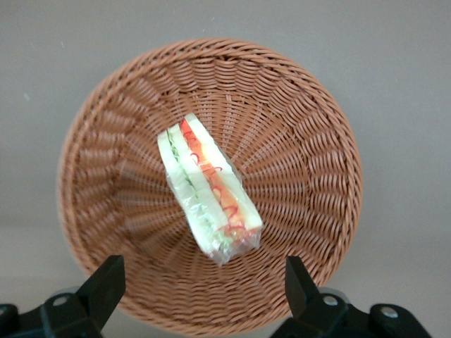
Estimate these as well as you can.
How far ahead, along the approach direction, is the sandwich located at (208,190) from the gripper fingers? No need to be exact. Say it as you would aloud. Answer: fifty-three millimetres
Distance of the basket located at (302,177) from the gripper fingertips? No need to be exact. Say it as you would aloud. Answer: one hundred seventy-eight millimetres
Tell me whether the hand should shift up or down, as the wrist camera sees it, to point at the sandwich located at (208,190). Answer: up
